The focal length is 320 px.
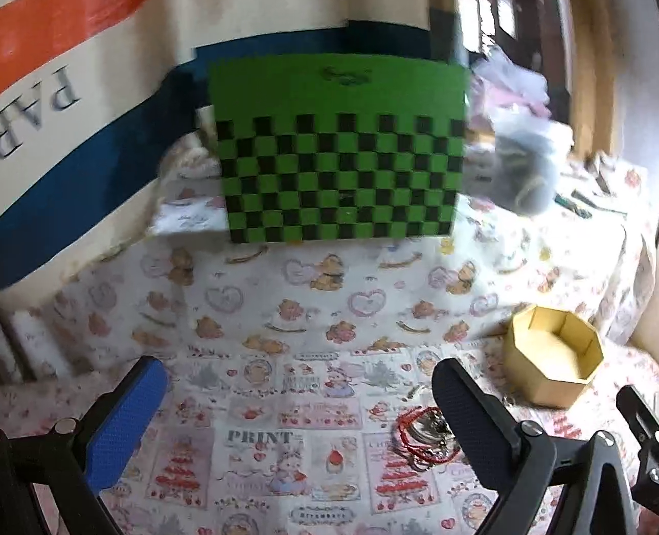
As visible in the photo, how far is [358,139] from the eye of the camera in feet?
0.62

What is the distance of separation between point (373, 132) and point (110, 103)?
198 mm

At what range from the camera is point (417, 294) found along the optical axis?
0.29m

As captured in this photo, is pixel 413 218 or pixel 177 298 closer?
pixel 413 218

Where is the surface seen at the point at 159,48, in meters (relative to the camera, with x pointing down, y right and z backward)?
(-0.155, -0.113, -0.155)

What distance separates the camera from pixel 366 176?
0.20 metres

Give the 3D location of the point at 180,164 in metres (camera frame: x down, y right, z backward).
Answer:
(-0.067, -0.095, -0.179)

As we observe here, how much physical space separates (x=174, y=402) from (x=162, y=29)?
0.31 m

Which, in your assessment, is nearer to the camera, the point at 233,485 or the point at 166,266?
the point at 233,485

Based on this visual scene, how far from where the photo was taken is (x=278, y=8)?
21.4 cm

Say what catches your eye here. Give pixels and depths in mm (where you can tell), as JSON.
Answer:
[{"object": "striped curtain", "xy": [42, 79]}, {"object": "green checkered box", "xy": [340, 152], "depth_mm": 193}, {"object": "gold box", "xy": [553, 363], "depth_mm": 276}]

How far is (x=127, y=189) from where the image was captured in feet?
0.68

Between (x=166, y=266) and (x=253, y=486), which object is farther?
(x=166, y=266)

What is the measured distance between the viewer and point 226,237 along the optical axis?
24.3 centimetres

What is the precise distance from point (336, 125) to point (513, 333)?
10.31 inches

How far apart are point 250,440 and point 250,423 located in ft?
0.06

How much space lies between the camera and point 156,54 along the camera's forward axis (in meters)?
0.16

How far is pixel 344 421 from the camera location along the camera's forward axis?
0.24 m
